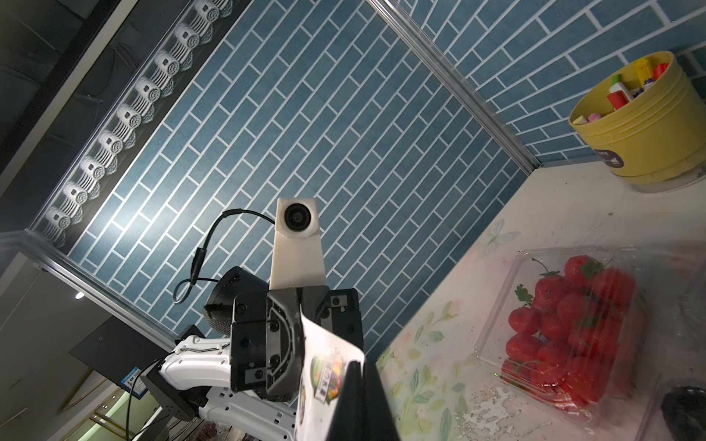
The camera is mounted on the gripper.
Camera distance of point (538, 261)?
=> 39.6 centimeters
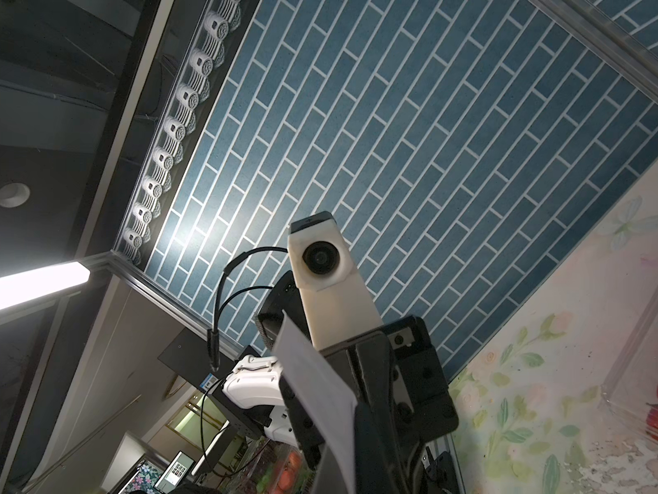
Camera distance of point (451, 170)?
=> 60.6 centimeters
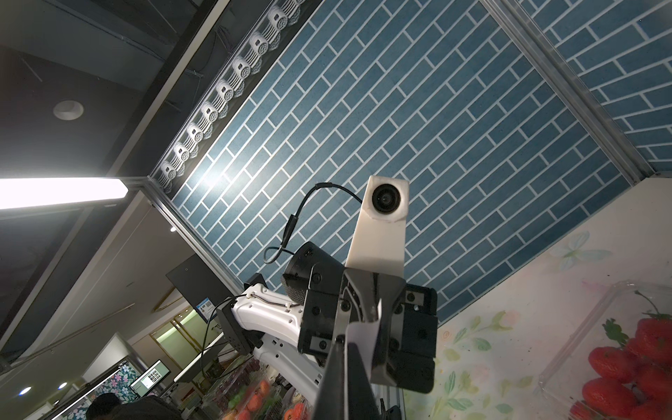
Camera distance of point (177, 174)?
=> 77.3 centimeters
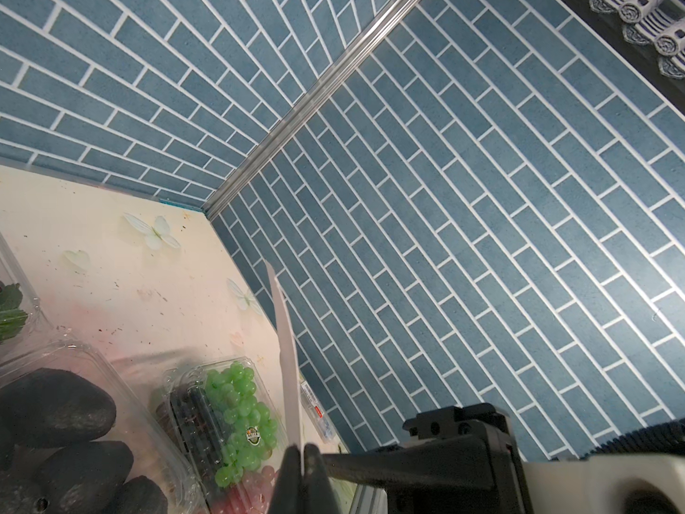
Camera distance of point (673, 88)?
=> 58.7 centimeters
